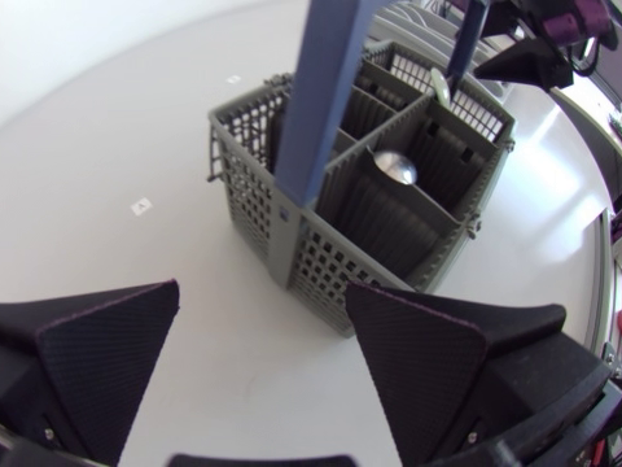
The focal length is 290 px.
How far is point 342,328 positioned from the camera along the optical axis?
0.206 meters

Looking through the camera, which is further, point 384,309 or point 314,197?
point 314,197

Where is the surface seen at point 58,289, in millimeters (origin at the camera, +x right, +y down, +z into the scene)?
(-222, 57, 189)

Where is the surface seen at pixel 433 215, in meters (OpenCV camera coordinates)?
(0.071, -0.009, 0.160)

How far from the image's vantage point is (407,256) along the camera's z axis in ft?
0.604

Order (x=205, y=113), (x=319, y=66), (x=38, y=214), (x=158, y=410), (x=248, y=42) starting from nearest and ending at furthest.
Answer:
1. (x=319, y=66)
2. (x=158, y=410)
3. (x=38, y=214)
4. (x=205, y=113)
5. (x=248, y=42)

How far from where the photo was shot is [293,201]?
5.22 inches

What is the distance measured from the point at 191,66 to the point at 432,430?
49.2 cm

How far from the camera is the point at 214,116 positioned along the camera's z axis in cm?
15.5

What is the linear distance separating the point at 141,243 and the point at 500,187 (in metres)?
0.423

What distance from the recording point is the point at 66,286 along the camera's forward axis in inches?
7.58

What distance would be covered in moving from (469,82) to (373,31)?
1.203 ft

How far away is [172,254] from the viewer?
22.7 cm

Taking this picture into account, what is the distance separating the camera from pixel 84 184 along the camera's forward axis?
0.807 feet

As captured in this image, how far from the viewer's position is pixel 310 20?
0.071 meters

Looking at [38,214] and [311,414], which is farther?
[38,214]

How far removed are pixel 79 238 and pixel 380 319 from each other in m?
0.274

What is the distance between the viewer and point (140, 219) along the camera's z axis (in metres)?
0.238

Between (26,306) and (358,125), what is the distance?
0.765 feet

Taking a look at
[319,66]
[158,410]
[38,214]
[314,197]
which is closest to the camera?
[319,66]

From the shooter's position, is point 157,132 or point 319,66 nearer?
point 319,66

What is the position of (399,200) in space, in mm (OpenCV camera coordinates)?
(53, -19, 168)

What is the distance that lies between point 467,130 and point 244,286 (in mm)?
222
